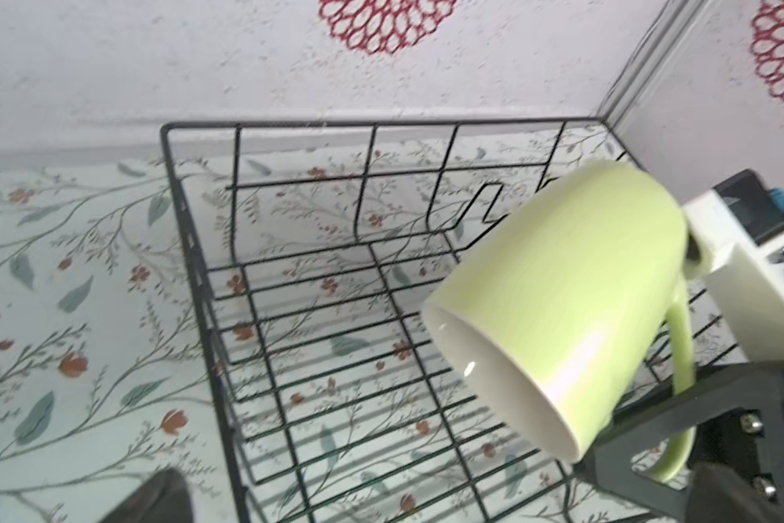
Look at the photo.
- How far away from the fingertips is the lime-green mug?
(A) 0.08 meters (B) 0.05 meters
- A
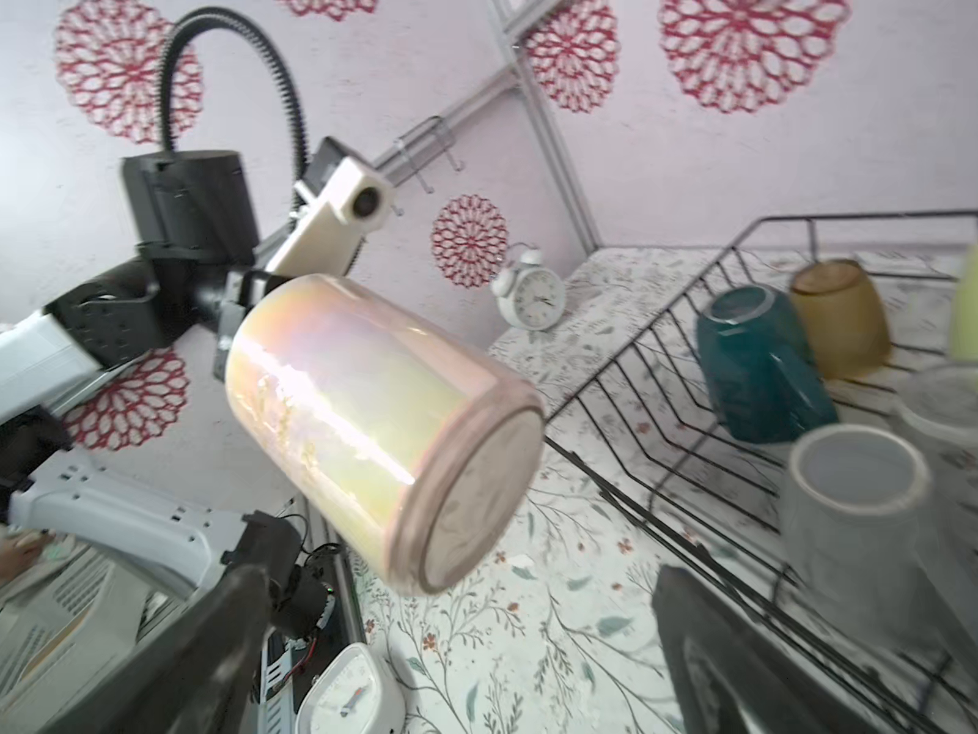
- How far away from the fingertips is the mug at 770,399?
(A) 0.18 meters (B) 0.35 meters
- B
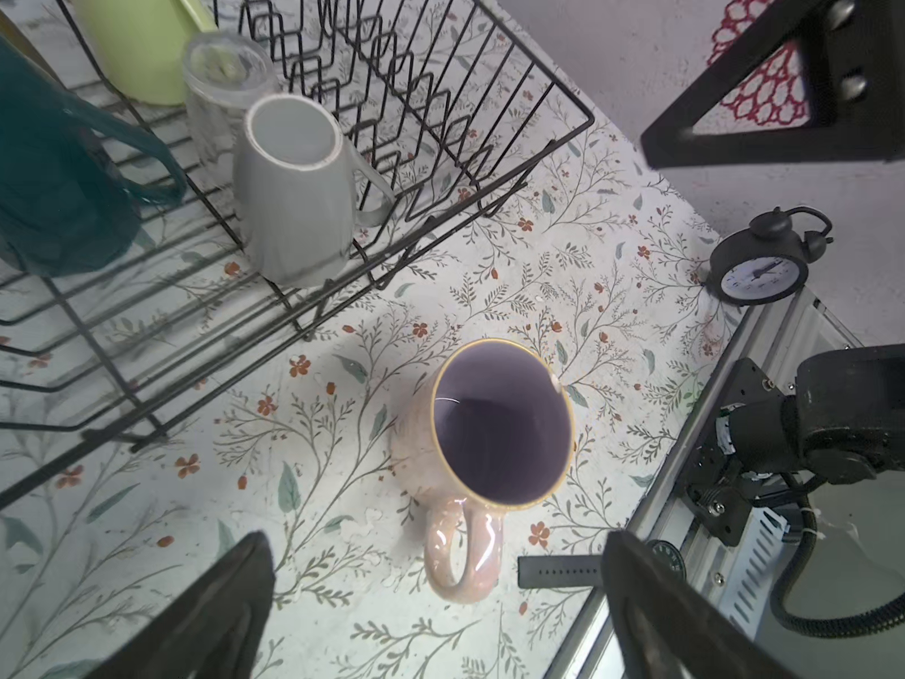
- How far away from the fingertips is the teal mug at 28,182?
(A) 0.37 meters (B) 0.25 meters
- B
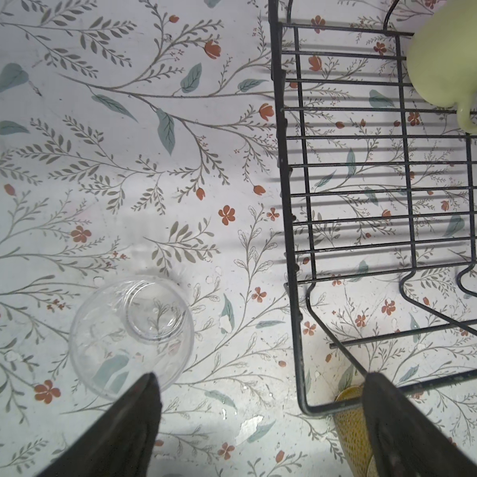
- How far away from the fingertips is the dish rack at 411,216?
(A) 0.23 meters (B) 0.37 meters (C) 0.59 meters (D) 0.97 meters
- A
